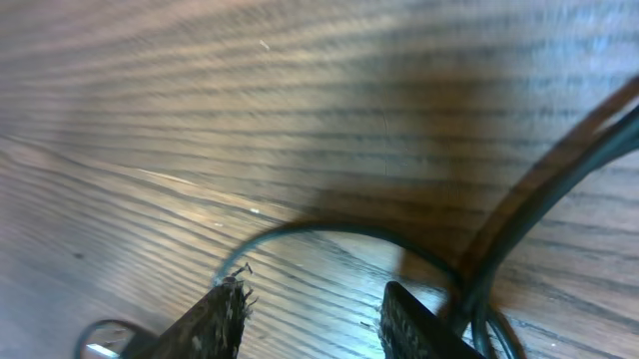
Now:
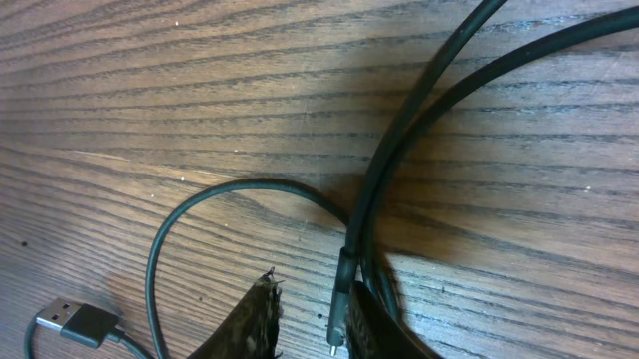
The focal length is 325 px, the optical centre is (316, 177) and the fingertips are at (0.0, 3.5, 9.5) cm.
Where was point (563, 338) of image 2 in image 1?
out of view
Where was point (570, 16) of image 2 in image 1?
out of view
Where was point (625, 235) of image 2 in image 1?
out of view
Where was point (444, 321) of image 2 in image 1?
out of view
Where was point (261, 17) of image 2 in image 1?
[367, 45]
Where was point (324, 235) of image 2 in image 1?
[417, 290]
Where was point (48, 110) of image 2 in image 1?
[115, 125]
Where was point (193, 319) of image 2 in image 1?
[252, 356]
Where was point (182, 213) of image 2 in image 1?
[251, 247]
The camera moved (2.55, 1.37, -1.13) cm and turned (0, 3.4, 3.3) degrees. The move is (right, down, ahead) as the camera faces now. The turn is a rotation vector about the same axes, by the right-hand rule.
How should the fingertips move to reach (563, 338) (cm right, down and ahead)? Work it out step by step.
In image 1: out of view, so can't triangulate
Estimated depth ≈ 9.8 cm
Right of the camera = (x - centre x) · depth / focal length = (563 - 316) · 9.8 / 325 = 7.4 cm
Down from the camera = (y - centre y) · depth / focal length = (338 - 177) · 9.8 / 325 = 4.9 cm
From the fingertips = (right, down, depth) - fingertips = (7.4, 4.9, 9.8) - (0.0, 3.5, 9.5) = (7.4, 1.4, 0.3) cm
Is that point where the fingertips would close? no
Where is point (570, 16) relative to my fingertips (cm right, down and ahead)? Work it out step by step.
In image 1: out of view, so can't triangulate
Estimated depth ≈ 8.1 cm
Right of the camera = (x - centre x) · depth / focal length = (570 - 316) · 8.1 / 325 = 6.3 cm
Down from the camera = (y - centre y) · depth / focal length = (16 - 177) · 8.1 / 325 = -4.0 cm
From the fingertips = (right, down, depth) - fingertips = (6.3, -4.0, 8.1) - (0.0, 3.5, 9.5) = (6.3, -7.5, -1.4) cm
Is that point where the fingertips would close? no
